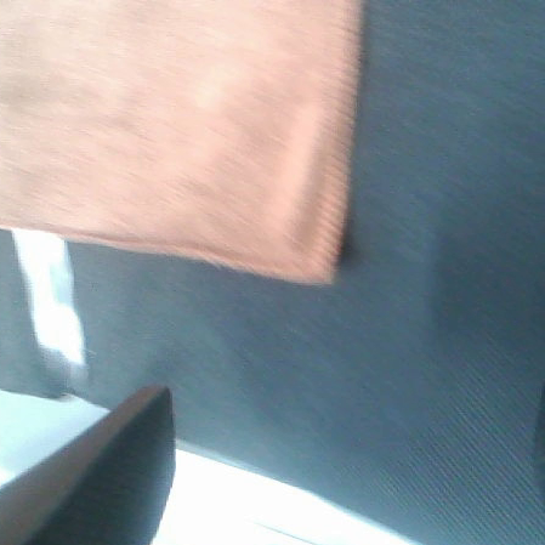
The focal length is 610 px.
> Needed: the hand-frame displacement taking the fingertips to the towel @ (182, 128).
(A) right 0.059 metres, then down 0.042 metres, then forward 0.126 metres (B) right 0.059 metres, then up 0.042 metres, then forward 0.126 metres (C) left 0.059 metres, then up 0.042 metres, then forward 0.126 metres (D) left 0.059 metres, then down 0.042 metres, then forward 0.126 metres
(C)
